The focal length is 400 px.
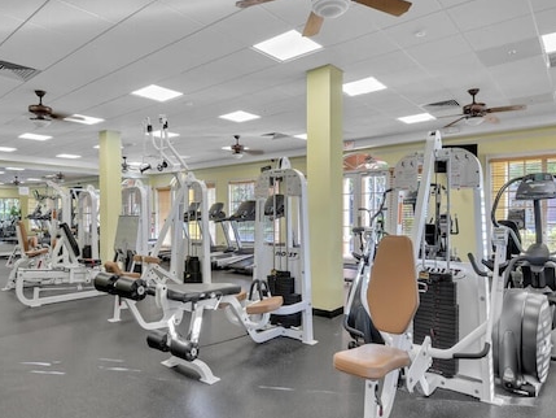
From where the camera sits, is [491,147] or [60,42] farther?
[491,147]

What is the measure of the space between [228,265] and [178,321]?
5.29 meters

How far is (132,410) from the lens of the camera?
8.27 feet

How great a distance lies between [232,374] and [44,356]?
5.94 ft

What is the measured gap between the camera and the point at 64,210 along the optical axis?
6.76 meters

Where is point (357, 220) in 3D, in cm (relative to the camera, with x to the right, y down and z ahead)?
(182, 27, 945)

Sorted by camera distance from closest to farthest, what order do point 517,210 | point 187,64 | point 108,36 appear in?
point 108,36
point 187,64
point 517,210

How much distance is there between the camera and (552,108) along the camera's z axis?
23.2ft

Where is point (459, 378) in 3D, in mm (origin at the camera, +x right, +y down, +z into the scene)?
(1291, 1215, 2917)

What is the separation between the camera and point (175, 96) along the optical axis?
602 centimetres

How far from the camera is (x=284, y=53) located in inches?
179

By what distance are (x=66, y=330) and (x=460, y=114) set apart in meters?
7.02

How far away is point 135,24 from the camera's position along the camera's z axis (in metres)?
3.76

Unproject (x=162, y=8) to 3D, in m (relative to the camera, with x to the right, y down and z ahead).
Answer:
(-1.02, -1.75, 3.49)

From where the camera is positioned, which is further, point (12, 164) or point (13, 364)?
point (12, 164)

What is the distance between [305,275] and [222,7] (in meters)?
2.59

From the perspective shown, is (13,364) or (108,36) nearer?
(13,364)

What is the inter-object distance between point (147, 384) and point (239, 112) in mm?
5029

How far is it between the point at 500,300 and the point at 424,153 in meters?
1.18

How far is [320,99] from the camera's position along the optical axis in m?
4.98

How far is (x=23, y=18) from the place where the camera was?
3592 mm

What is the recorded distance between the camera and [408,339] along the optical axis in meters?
2.67

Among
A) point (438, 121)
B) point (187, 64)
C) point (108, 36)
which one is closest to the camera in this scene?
point (108, 36)
